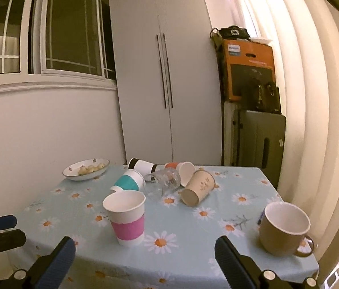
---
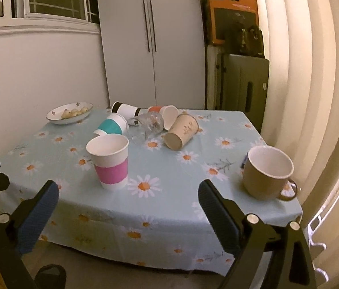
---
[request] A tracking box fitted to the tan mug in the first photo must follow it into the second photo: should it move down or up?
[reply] Up
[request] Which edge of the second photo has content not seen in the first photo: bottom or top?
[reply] Bottom
